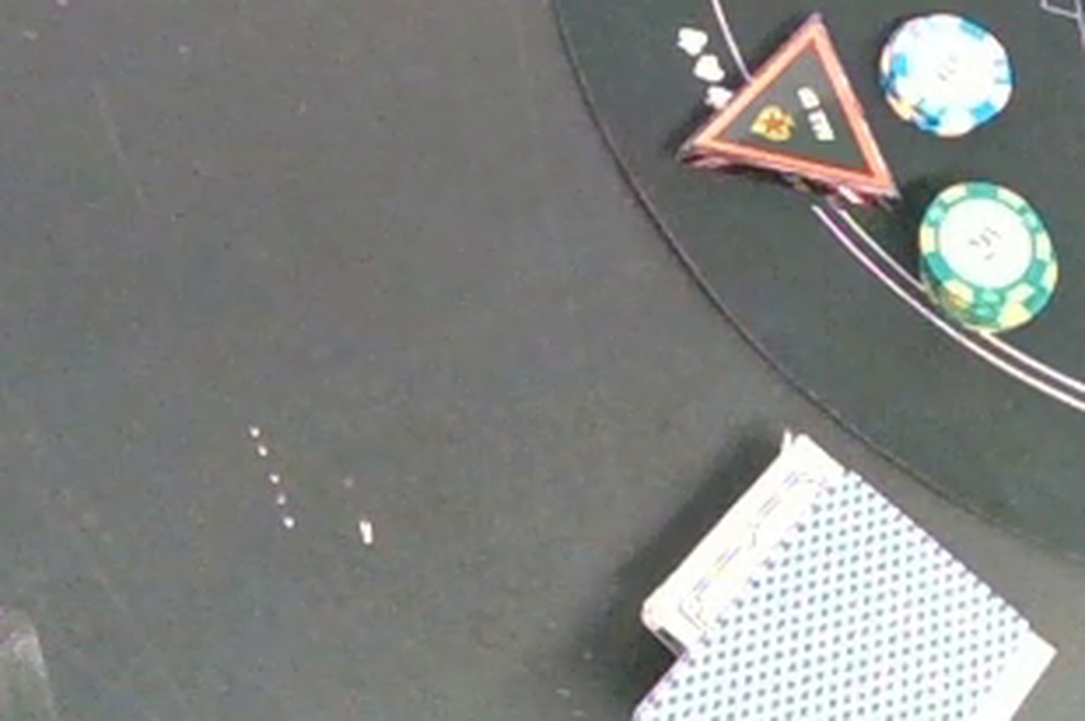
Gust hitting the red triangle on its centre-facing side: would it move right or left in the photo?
right

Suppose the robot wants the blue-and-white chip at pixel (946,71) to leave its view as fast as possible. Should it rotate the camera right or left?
left

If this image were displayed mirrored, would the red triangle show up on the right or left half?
left

